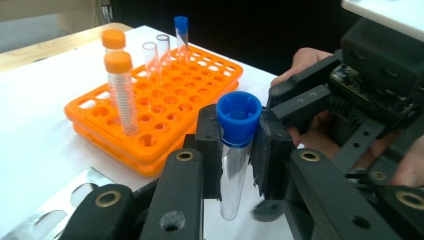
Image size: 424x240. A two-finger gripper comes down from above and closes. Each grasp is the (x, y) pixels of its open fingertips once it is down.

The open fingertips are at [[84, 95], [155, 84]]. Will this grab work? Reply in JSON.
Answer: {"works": true}

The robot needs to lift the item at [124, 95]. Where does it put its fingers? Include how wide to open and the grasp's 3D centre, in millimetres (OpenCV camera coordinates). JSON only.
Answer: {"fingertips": [[96, 89], [145, 87]], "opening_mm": 41, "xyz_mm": [-77, -27, 188]}

